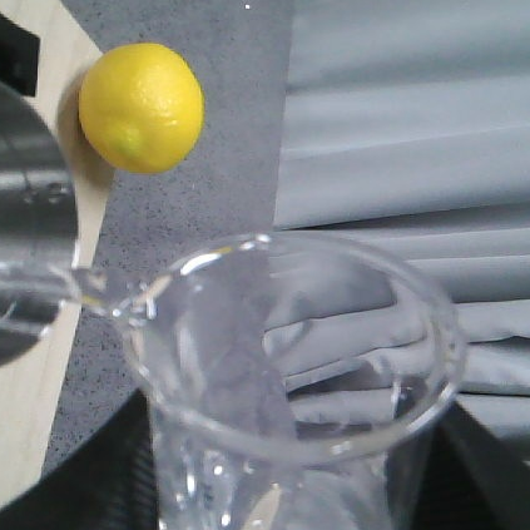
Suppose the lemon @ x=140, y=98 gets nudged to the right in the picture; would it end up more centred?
yes
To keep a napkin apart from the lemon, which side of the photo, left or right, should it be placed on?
right
